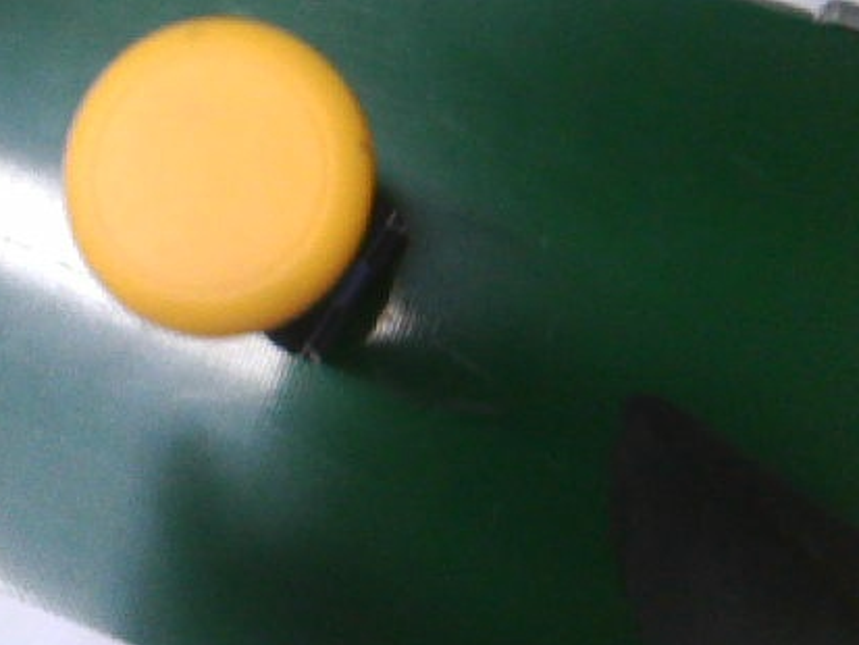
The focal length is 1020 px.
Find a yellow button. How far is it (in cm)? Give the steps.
Location: (221, 169)
Opposite edges: (219, 17), (219, 333)
Span in the image = 333 - 17 = 316 px
Real span ≈ 3.6 cm
Depth = focal length × real span / span in the image = 1020 × 3.6 / 316 = 11.6 cm
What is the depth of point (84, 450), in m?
0.193
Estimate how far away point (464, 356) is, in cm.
18.9
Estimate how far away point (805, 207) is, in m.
0.187
